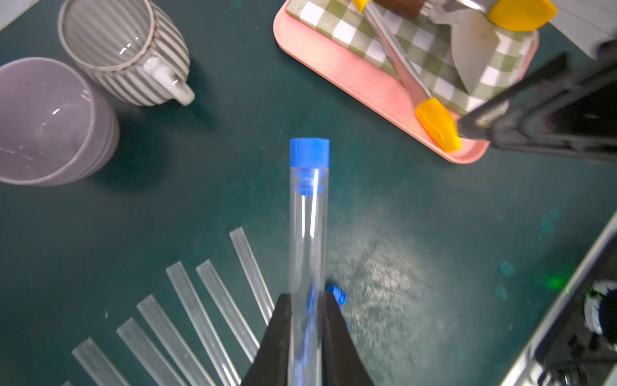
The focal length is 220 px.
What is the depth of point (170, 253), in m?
0.246
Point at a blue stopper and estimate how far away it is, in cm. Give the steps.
Location: (309, 150)
Edge pixels: (290, 153), (329, 153)
Size in pixels = 329 − 290 = 39 px
True size ≈ 1.5 cm
Distance = focal length × true size ÷ size in pixels = 220 × 1.5 ÷ 39 = 8.5 cm
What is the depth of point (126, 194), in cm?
25.0
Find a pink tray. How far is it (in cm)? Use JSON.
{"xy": [356, 77], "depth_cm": 27.3}
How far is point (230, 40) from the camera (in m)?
0.275
